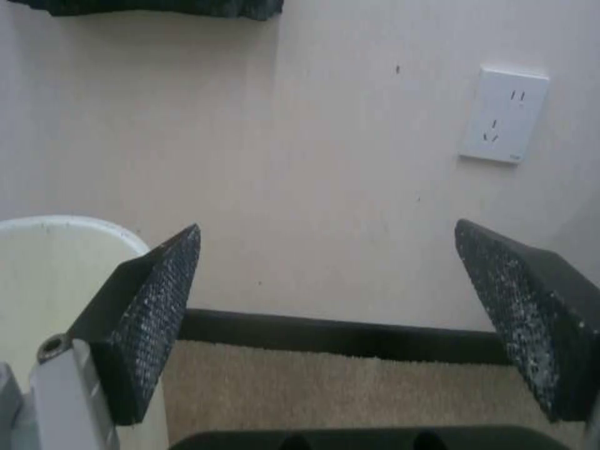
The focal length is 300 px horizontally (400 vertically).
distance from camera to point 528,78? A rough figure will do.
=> 39 cm.
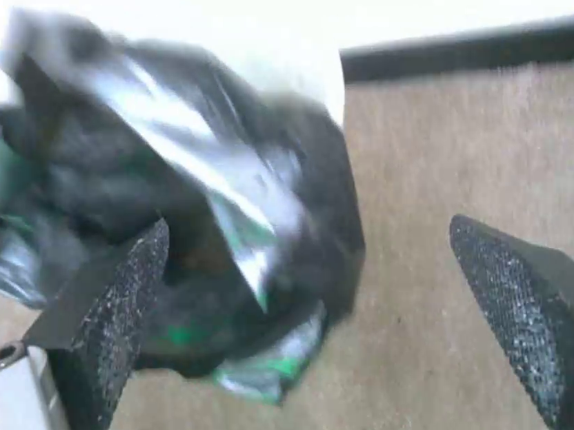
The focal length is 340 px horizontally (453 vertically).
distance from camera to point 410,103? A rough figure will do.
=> 55 cm.
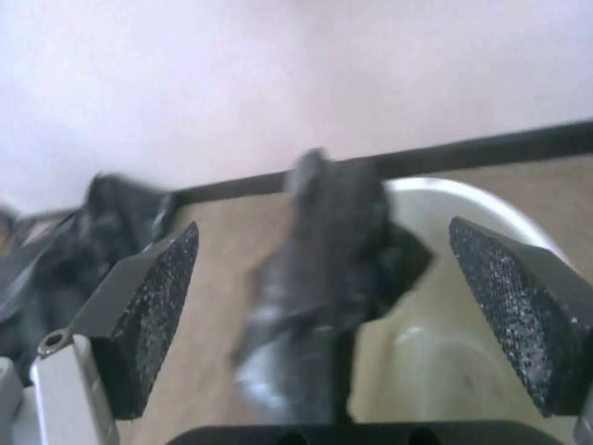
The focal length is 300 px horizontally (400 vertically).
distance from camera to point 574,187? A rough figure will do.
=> 46 cm.
